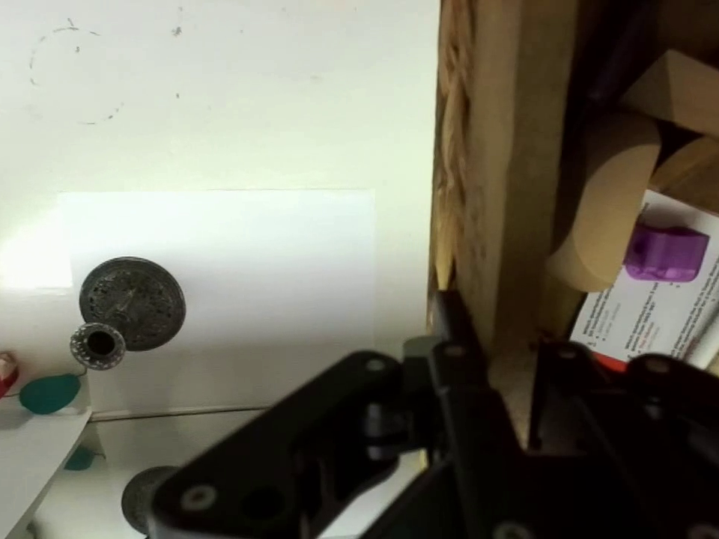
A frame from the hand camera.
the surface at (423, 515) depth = 83 mm
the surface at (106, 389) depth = 549 mm
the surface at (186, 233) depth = 509 mm
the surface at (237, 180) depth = 497 mm
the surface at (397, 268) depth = 538 mm
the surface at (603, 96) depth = 208 mm
